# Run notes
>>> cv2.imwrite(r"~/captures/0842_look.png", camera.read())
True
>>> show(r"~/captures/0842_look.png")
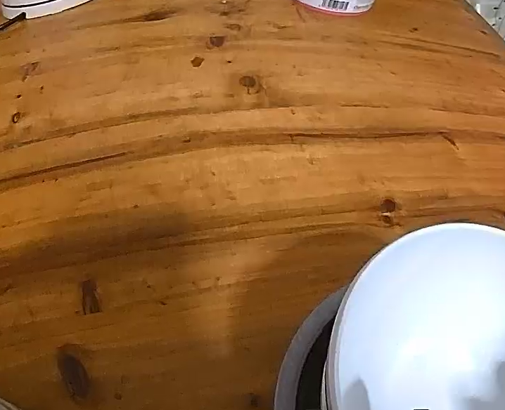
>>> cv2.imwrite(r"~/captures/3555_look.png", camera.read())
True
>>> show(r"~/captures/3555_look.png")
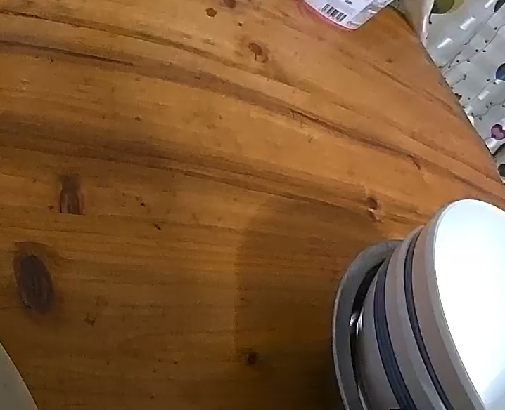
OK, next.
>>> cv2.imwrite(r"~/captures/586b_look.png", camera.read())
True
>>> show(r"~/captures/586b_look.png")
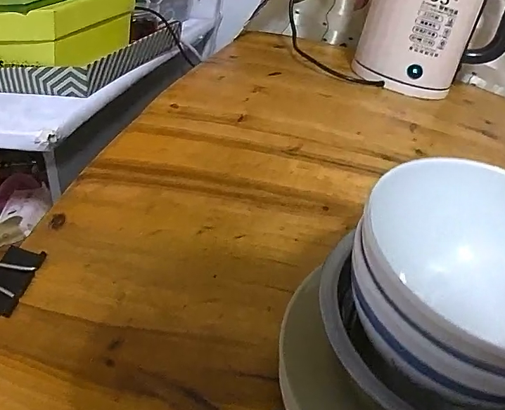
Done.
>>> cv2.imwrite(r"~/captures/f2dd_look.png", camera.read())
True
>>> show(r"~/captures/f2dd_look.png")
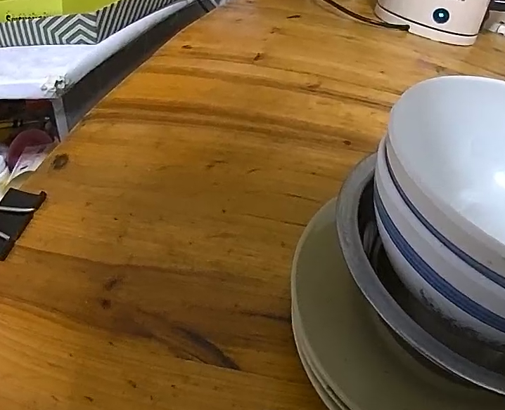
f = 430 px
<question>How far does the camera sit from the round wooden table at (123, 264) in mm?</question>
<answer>209 mm</answer>
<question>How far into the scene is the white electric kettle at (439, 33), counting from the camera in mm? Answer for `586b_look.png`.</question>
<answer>494 mm</answer>
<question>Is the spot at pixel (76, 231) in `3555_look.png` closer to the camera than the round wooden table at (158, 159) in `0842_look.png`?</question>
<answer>Yep</answer>
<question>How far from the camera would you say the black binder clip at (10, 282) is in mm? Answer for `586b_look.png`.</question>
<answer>237 mm</answer>
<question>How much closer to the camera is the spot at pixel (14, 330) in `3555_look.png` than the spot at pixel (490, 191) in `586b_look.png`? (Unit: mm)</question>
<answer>59 mm</answer>
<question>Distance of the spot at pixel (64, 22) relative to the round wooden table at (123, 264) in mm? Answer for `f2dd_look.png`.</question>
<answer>348 mm</answer>
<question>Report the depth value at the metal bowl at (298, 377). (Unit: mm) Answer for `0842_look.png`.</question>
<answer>147 mm</answer>
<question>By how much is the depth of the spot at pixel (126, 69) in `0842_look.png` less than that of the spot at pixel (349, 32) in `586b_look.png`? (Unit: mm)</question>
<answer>377 mm</answer>
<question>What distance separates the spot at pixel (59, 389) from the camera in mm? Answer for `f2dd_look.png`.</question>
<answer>160 mm</answer>
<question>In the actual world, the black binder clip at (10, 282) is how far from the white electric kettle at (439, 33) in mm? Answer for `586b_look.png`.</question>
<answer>528 mm</answer>
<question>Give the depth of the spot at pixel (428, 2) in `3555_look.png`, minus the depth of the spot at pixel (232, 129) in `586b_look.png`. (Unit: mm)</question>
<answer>171 mm</answer>
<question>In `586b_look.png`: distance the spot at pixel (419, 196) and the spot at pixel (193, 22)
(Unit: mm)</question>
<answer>678 mm</answer>
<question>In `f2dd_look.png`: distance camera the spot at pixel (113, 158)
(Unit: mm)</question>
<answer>272 mm</answer>
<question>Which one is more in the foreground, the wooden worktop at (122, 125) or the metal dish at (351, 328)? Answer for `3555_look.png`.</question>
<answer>The metal dish</answer>
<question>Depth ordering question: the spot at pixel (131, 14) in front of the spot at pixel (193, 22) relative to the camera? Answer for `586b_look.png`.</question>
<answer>Yep</answer>
